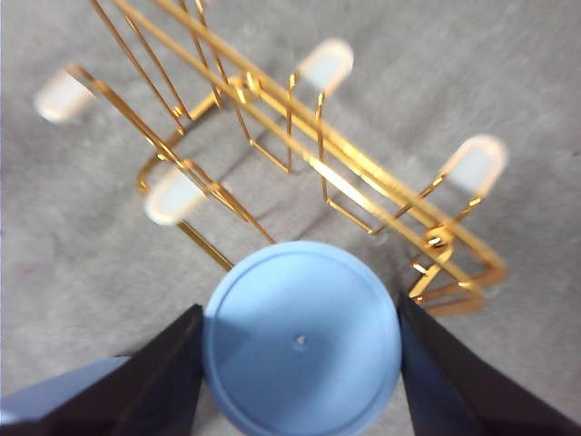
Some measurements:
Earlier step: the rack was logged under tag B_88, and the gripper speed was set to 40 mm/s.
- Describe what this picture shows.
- A round blue object that looks like an upside-down cup sits between dark gripper fingers, in front of a gold wire rack with pale tips on a grey surface.
- Work out how far the upside-down blue ribbed cup at <301, 349> is from the camera's viewpoint. (Unit: centimetres)
- 10.8 cm
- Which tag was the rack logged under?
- The rack was logged under tag B_88.
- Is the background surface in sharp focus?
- No, the grey surface looks soft and blurry.
- Please give distance of the upside-down blue ribbed cup at <301, 349> from the spot at <43, 35>. (Unit: centimetres)
- 41.7 cm
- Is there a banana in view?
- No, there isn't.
